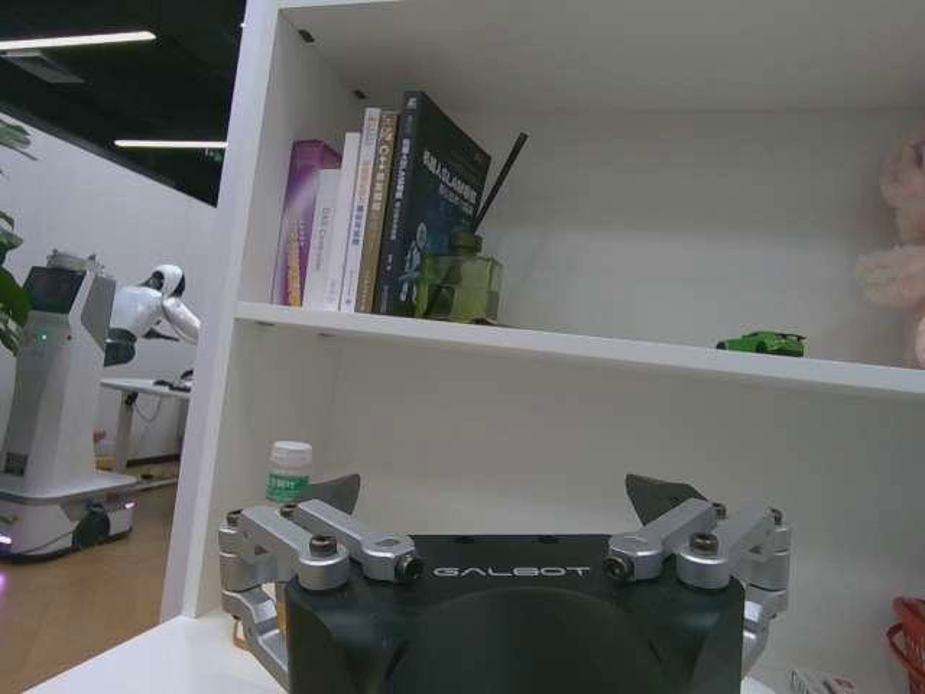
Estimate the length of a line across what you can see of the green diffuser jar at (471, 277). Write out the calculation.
Actual size: about 9.4 cm
Edges: (423, 272), (500, 281)
Size in pixels = sqrt((500 - 423)^2 + (281 - 272)^2) = 78 px
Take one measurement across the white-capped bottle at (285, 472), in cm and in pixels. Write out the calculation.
Actual size: about 4.2 cm
Edges: (268, 470), (310, 475)
Size in pixels = sqrt((310 - 268)^2 + (475 - 470)^2) = 42 px
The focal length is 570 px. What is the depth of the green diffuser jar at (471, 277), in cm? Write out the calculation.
Distance from the camera = focal length * actual size / size in pixels = 570 * 9.4 / 78 = 68.7 cm
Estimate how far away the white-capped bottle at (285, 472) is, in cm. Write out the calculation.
Distance from the camera = focal length * actual size / size in pixels = 570 * 4.2 / 42 = 57.0 cm
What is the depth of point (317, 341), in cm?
78.0
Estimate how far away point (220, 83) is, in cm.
613.5
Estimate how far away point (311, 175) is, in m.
0.668
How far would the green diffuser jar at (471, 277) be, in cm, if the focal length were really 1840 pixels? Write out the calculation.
Distance from the camera = focal length * actual size / size in pixels = 1840 * 9.4 / 78 = 221.7 cm
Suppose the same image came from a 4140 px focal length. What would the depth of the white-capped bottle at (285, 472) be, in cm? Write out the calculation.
Distance from the camera = focal length * actual size / size in pixels = 4140 * 4.2 / 42 = 414.0 cm
